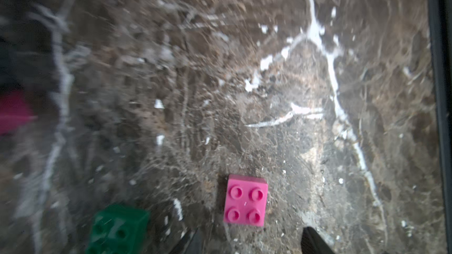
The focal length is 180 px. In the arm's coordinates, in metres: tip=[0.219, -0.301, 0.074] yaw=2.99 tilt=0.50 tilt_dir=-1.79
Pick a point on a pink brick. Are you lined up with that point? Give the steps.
Pink brick: at (244, 199)
Where the gripper would land: (246, 205)
Error right in the picture ≈ -0.001 m
Error up in the picture ≈ 0.005 m
Picture right, in the arm's axes = (cos(yaw), sin(yaw)) = (cos(2.99), sin(2.99)) = (-0.989, 0.151)
Picture up, in the arm's axes = (-sin(yaw), cos(yaw)) = (-0.151, -0.989)
Move = error right · picture right + error up · picture up = -0.001 · (-0.989, 0.151) + 0.005 · (-0.151, -0.989) = (0.000, -0.005) m
New position = tip + move = (0.219, -0.301) + (0.000, -0.005) = (0.219, -0.306) m
Length of the move = √(0.000² + (-0.005)²) = 0.005 m
Lined up (within 0.02 m)? 0.005 < 0.02, so yes
